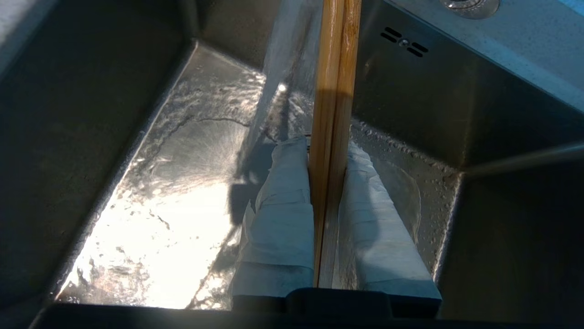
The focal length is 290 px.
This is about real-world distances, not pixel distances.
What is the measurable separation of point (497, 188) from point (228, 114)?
0.406 metres

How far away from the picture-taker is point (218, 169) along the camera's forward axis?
40.9 centimetres

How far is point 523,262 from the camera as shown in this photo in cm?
34.8

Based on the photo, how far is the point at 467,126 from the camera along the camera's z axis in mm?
387

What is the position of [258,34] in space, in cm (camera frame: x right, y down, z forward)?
(-4.4, -16.2, 36.5)

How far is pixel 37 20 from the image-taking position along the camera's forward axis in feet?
0.639

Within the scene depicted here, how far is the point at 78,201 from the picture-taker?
32.6 cm

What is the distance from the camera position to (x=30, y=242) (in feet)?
0.909

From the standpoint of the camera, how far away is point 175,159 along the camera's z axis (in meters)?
0.400

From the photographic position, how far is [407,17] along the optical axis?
0.270 metres

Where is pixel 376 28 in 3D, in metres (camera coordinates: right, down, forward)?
(0.083, -0.138, 0.294)

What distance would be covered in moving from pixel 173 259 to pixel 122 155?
150 mm

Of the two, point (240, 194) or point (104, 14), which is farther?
point (240, 194)

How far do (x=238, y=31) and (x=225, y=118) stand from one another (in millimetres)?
117

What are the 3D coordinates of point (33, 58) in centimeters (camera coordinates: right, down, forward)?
(-18.0, -7.4, 20.1)

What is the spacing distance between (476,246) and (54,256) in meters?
0.536

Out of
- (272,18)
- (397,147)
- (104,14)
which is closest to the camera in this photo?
(104,14)

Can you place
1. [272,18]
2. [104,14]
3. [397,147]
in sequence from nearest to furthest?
[104,14] < [272,18] < [397,147]

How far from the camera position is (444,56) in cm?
29.8

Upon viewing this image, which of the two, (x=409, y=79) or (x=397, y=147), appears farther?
(x=397, y=147)

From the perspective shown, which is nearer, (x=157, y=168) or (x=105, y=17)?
(x=105, y=17)

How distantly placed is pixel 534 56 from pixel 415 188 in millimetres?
244

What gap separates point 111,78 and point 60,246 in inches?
7.84
